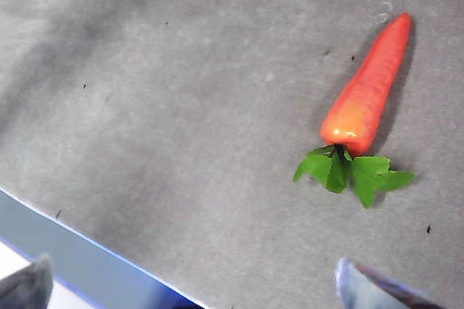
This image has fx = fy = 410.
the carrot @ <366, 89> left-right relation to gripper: right
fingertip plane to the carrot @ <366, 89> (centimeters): 22.3
